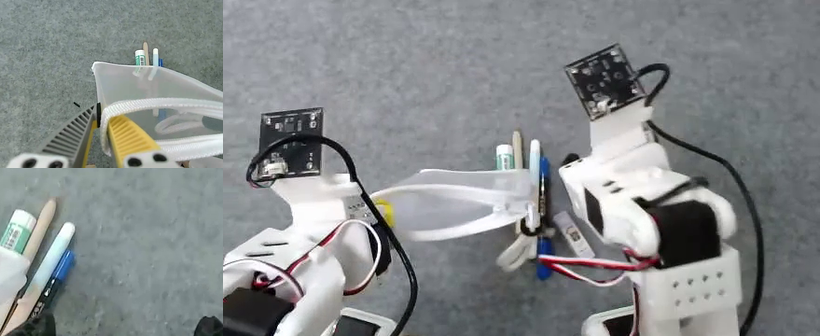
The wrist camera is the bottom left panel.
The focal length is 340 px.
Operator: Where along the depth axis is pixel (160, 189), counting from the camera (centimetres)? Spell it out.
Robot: thirty-two centimetres
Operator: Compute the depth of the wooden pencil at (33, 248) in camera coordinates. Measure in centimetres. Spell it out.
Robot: twenty-seven centimetres
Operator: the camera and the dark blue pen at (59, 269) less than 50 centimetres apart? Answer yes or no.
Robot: yes
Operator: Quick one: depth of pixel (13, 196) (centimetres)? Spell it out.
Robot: twenty-nine centimetres
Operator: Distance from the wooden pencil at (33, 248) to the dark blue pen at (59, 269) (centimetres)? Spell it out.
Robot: three centimetres
